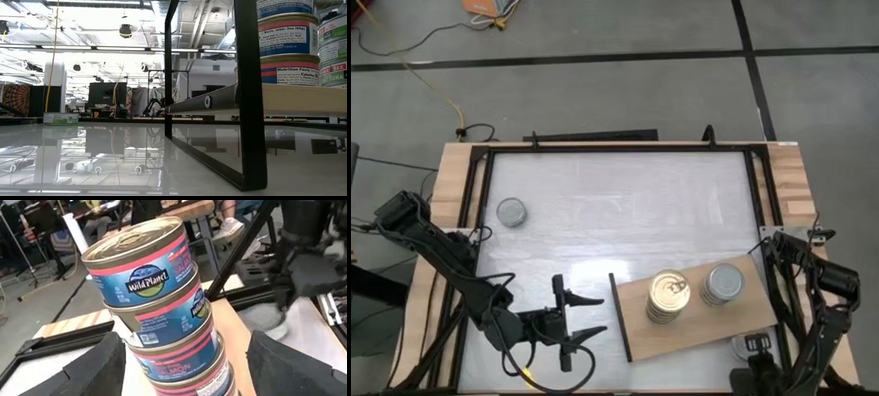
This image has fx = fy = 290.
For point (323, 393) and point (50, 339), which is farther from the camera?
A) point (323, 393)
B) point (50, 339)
B

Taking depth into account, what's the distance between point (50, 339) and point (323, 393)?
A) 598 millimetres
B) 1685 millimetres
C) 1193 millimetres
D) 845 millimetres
D

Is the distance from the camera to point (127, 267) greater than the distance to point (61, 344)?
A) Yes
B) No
B

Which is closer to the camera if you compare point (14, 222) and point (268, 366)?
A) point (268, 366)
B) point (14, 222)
A

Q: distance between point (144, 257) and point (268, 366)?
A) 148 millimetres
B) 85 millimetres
B

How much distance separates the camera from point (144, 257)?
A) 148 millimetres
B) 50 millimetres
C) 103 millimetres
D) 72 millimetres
A

